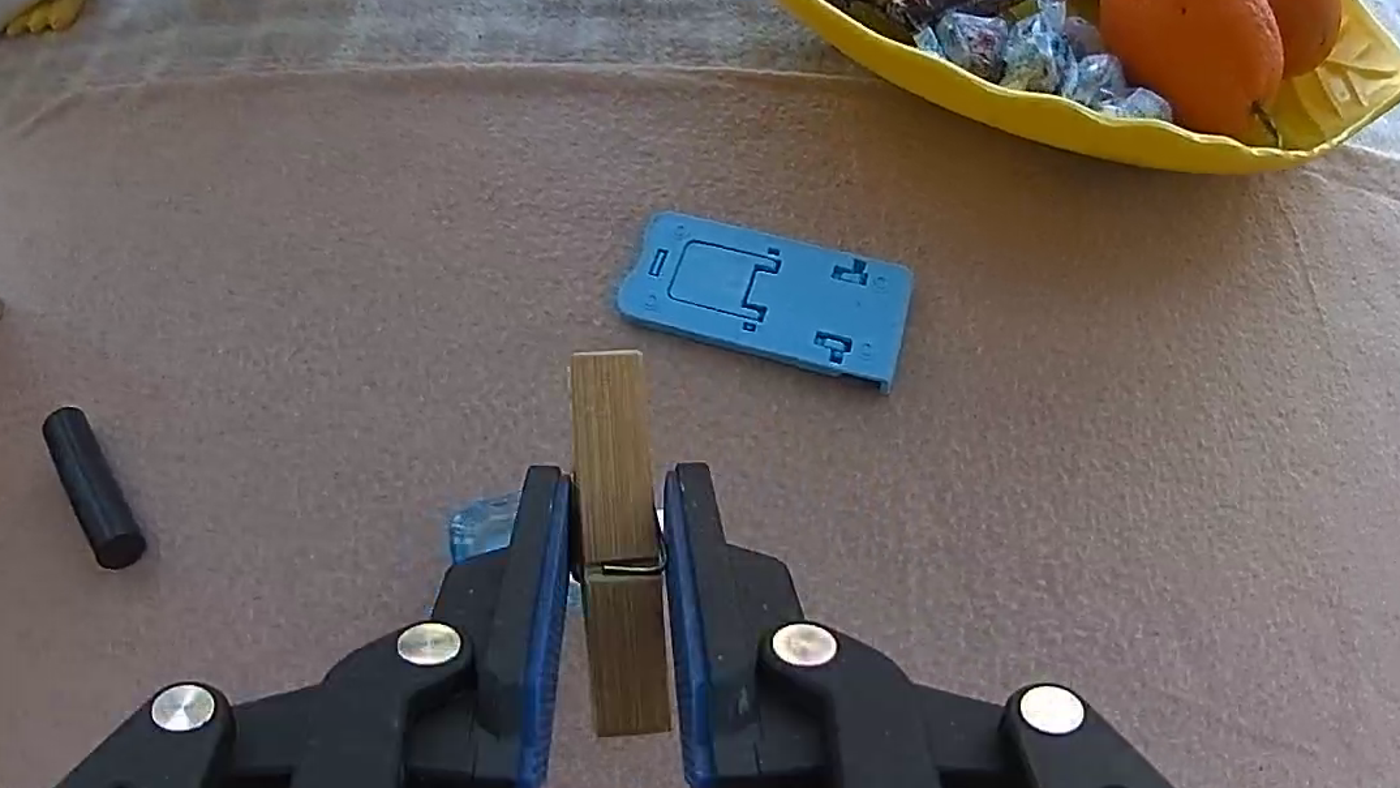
Operator: When passing the black cylinder at column 93, row 485 over to the wooden clothespin, does the object travel rightward in the photo?
a. no
b. yes
Robot: b
Operator: Counting pixel columns from the left edge, does the small blue bottle at column 484, row 525 sit in a lower-numbered column than the black cylinder at column 93, row 485?
a. no
b. yes
Robot: a
Operator: Gust hitting the small blue bottle at column 484, row 525 on its outward-facing side: would it move right or left in the photo?
a. right
b. left
Robot: a
Operator: Towing the small blue bottle at column 484, row 525 and the wooden clothespin away from the lens together, is the wooden clothespin the trailing one?
a. no
b. yes
Robot: b
